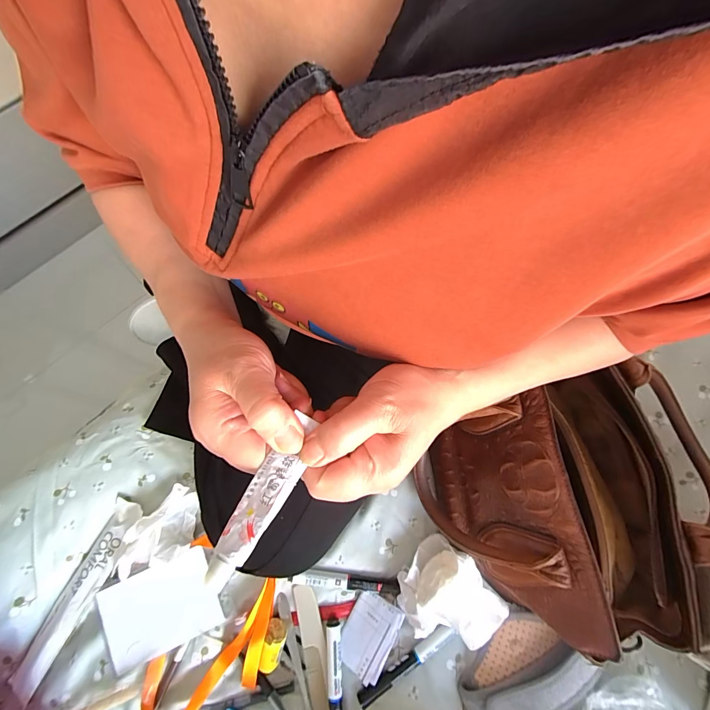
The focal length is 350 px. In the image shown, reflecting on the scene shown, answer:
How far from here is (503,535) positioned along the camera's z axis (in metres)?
0.37

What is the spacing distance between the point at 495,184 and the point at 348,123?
57 millimetres

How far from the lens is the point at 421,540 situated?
0.42 meters

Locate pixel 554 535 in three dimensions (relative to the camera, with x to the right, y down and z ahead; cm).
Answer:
(19.3, 17.4, 33.6)

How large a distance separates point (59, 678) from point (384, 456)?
49.0 cm

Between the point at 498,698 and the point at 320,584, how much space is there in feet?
0.73

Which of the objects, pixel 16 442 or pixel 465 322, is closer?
pixel 465 322

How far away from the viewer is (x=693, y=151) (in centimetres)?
10.5

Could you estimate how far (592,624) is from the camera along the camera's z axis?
1.023 ft

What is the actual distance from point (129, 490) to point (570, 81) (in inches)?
21.03

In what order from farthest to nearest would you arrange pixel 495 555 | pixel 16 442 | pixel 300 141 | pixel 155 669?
pixel 16 442, pixel 155 669, pixel 495 555, pixel 300 141

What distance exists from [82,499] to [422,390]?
449mm

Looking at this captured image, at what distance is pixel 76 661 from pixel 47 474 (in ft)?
0.69

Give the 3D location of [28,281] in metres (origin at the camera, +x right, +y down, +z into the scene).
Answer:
(-1.125, -0.254, 1.195)

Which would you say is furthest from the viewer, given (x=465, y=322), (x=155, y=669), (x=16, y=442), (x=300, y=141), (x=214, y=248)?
(x=16, y=442)

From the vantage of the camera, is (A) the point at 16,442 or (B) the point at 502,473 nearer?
(B) the point at 502,473

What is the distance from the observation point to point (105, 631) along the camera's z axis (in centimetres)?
38.9

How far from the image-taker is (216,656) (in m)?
0.40

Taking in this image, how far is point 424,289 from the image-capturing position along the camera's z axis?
0.18 m

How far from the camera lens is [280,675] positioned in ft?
1.32

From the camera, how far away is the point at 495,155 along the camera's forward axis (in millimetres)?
120

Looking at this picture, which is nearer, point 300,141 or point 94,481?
point 300,141

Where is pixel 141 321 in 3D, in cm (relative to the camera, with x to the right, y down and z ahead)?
(-39.1, -6.1, 63.5)
